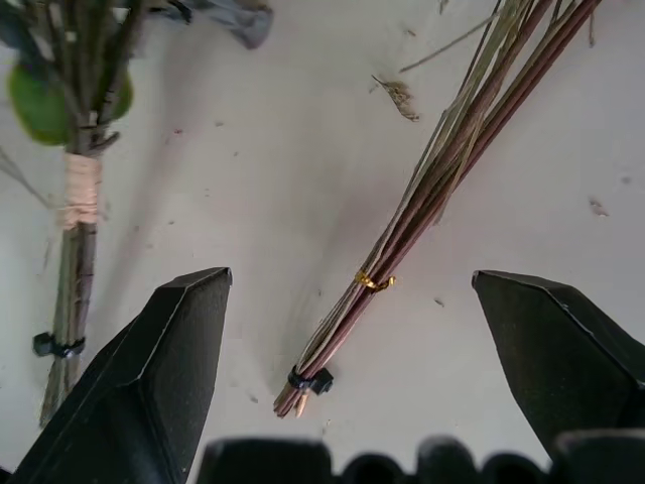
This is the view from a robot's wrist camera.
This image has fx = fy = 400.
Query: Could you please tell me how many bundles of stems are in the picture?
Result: Two bundles
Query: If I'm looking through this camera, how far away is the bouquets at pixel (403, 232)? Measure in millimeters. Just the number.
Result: 127
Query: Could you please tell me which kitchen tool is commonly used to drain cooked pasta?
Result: A colander
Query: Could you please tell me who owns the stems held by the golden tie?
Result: I can't tell from the photo.
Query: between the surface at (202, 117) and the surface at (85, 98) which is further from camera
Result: surface at (202, 117)
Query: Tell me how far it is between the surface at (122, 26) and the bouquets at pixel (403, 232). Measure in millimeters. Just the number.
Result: 108
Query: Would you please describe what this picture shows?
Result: Two tied bundles of thin stems lie on a pale surface scattered with small bits of debris, with the black jaws of a gripper in the foreground.
